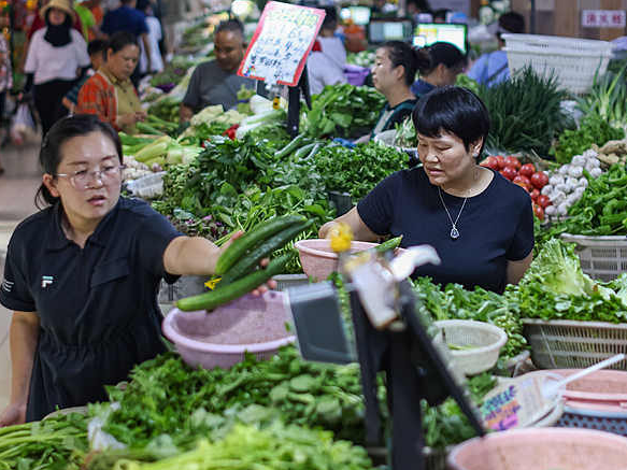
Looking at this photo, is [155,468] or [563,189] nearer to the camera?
[155,468]

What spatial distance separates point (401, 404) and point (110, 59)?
5671mm

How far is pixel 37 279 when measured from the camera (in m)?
3.00

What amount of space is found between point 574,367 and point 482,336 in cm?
50

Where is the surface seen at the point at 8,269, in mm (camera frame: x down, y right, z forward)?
(101, -894, 3099)

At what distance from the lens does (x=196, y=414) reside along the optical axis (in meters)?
2.16

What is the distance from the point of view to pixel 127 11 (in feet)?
46.5

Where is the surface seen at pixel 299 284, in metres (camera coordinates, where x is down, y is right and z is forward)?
(0.16, -0.05, 3.43)

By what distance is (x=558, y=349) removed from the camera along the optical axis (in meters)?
3.04

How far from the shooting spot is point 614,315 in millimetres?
2938

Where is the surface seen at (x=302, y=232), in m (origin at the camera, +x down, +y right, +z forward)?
(-0.01, -0.04, 3.76)

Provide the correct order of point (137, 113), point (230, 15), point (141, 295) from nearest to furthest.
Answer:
point (141, 295) < point (137, 113) < point (230, 15)

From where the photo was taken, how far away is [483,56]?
742 cm

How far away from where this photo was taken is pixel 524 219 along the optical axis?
362 cm

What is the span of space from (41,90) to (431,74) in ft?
19.6

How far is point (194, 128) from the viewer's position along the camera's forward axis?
6.36 m

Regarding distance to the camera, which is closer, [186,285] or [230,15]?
[186,285]

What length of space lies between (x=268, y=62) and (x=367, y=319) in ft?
11.0

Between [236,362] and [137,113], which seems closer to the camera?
[236,362]

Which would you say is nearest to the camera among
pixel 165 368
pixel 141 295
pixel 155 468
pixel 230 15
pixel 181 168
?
pixel 155 468

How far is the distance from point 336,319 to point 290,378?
1.11 ft

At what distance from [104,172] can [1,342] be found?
3977mm

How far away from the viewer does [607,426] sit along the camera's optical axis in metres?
2.36
